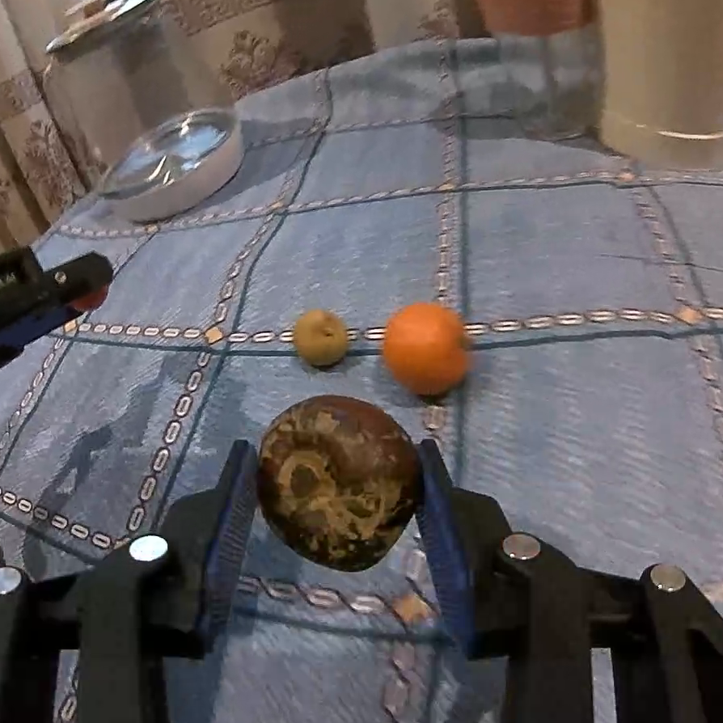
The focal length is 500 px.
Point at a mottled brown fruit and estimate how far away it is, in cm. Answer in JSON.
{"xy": [337, 462], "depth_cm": 10.9}
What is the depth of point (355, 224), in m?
0.313
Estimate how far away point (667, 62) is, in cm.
23.6
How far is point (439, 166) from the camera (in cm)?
34.3
